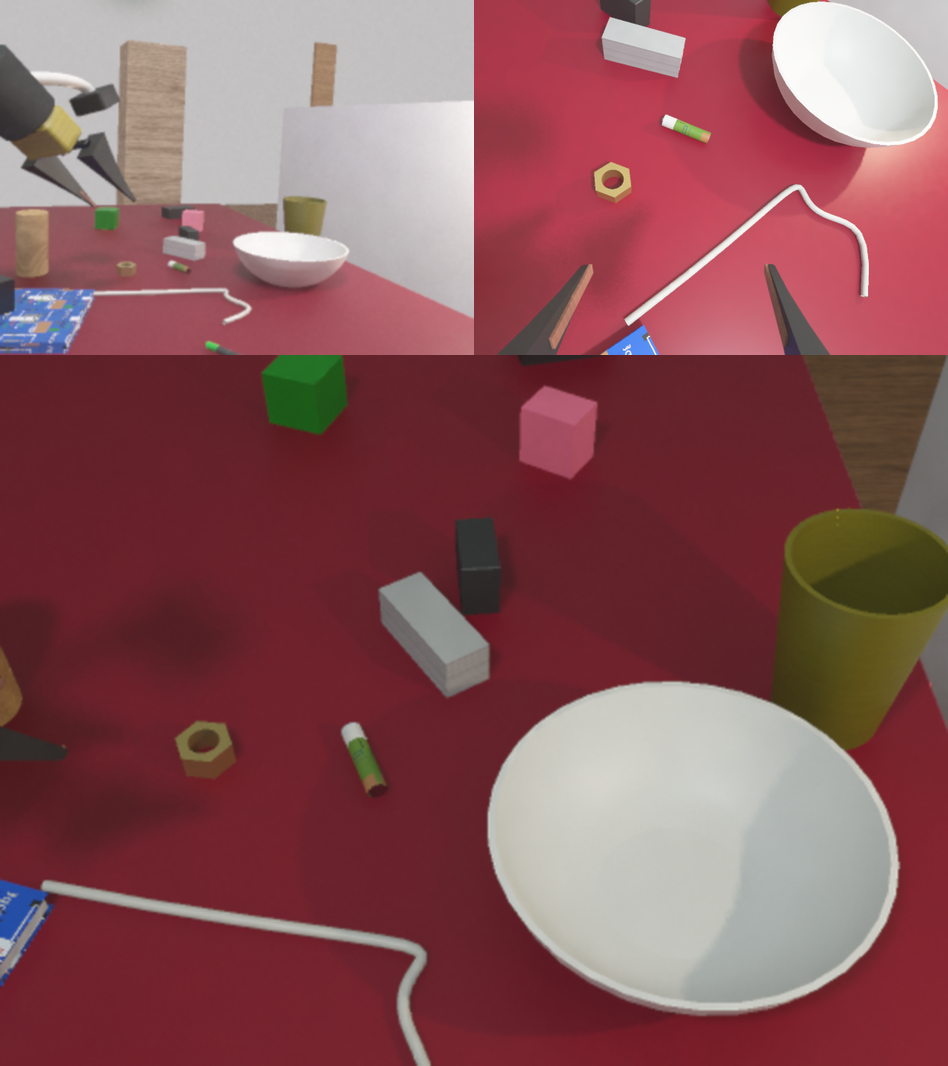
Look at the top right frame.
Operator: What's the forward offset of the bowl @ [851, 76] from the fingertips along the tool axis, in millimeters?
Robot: 274 mm
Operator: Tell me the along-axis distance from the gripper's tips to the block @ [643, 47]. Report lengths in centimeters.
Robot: 20.8 cm
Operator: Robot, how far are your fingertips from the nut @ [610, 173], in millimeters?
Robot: 147 mm
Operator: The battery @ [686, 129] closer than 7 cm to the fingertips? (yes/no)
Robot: no
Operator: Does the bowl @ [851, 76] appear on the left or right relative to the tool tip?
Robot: right
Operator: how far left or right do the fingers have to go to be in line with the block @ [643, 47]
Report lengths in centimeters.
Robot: left: 4.6 cm
